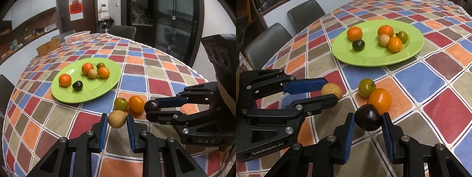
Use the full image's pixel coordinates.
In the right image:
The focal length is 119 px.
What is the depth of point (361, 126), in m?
0.113
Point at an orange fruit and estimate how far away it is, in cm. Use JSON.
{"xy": [380, 100], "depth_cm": 14.3}
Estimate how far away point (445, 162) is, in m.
0.048
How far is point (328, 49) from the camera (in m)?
0.301
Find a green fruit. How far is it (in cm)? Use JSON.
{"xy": [366, 87], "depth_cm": 16.7}
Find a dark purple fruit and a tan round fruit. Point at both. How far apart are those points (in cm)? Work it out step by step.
Dark purple fruit: pixel (368, 117), depth ≈ 10.9 cm
Tan round fruit: pixel (332, 90), depth ≈ 13.8 cm
Difference across the image ≈ 5.0 cm
Depth difference = 13.8 - 10.9 = 2.9 cm
Total distance = √(difference across the image² + depth difference²) = √(5.0² + 2.9²) = 5.8 cm
